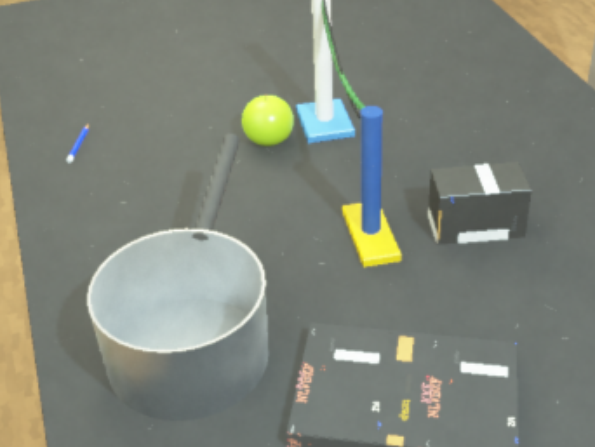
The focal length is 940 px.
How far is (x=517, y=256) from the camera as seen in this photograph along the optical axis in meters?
1.25

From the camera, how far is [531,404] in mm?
1060

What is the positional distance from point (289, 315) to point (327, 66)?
1.432 feet

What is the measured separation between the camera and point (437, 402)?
1.03m

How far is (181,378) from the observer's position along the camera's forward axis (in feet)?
3.33

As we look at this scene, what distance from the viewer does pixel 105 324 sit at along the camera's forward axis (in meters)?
1.12

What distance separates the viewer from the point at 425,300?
1.19 metres

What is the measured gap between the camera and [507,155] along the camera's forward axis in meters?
1.43

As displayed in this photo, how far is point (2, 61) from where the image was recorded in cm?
171.6

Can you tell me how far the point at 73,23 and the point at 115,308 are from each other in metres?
0.87

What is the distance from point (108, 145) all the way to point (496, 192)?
2.050 ft

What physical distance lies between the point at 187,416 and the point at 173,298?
19.0 cm

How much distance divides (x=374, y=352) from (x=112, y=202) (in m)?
0.49

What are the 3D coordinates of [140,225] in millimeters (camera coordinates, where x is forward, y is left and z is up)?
(1332, 223, -2)

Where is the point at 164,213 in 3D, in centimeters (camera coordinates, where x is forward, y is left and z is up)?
(135.1, 19.1, 1.5)

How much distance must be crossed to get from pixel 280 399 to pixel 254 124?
49.4 centimetres

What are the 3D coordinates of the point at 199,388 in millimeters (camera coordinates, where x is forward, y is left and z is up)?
(1031, 107, -180)

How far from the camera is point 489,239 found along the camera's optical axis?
4.180 ft
